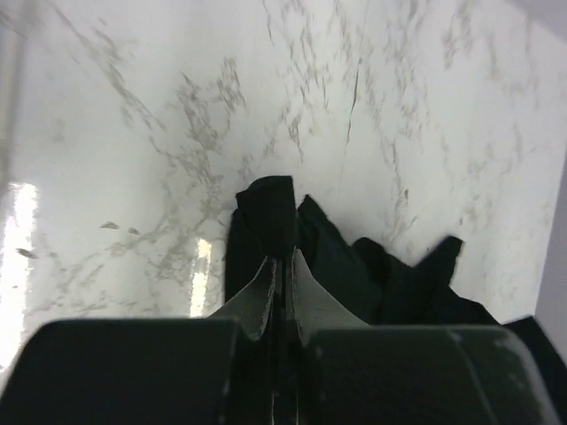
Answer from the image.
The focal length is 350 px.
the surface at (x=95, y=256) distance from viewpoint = 301 mm
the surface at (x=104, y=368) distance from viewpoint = 31 mm
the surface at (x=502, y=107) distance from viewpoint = 546 mm
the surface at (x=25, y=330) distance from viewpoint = 283 mm
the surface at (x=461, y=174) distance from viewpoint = 518 mm
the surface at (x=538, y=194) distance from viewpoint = 628 mm
